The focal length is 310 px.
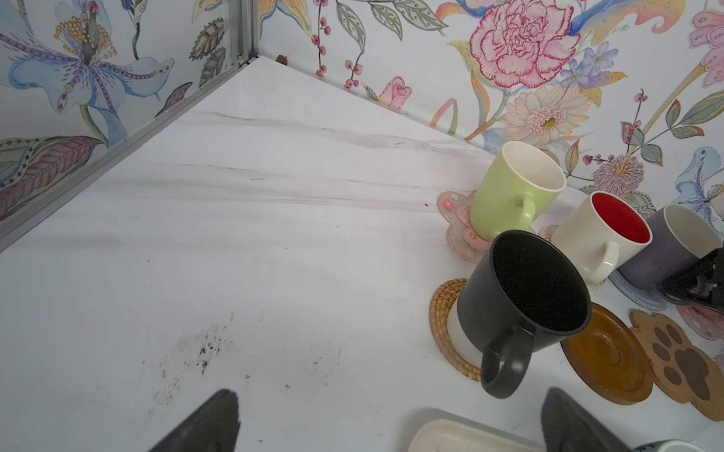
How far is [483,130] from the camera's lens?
581 mm

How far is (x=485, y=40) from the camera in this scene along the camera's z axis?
493 millimetres

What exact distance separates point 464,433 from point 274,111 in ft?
1.43

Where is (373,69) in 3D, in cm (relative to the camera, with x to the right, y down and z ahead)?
(2.3, -26.2, 56.9)

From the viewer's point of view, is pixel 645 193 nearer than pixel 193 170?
No

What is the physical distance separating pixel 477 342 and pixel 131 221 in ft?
1.07

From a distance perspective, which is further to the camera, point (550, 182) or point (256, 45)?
point (256, 45)

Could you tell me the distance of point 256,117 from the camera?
0.45 meters

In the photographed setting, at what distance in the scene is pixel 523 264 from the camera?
0.28 m

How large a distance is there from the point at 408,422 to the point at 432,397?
0.03m

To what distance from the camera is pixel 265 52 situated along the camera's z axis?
601 millimetres

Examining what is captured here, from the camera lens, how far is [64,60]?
340 millimetres

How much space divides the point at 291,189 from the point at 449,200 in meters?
0.21

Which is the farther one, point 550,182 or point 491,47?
point 491,47

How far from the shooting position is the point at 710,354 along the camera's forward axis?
1.236 feet

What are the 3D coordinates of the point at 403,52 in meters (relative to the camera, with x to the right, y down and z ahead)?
(0.072, -0.278, 0.538)

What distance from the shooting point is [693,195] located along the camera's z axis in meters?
0.55
